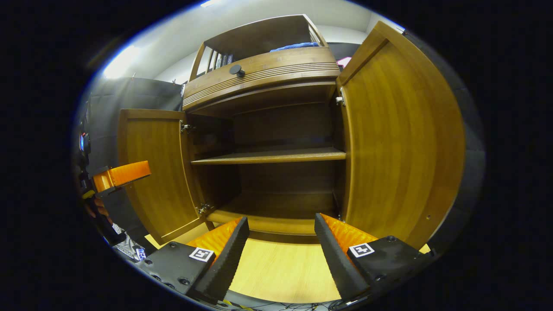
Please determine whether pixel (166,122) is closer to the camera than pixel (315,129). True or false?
true
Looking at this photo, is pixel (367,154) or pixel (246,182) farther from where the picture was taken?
pixel (246,182)
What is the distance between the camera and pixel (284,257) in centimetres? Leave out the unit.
37.1
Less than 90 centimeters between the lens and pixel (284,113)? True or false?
true
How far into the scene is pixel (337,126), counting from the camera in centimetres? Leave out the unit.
42.9
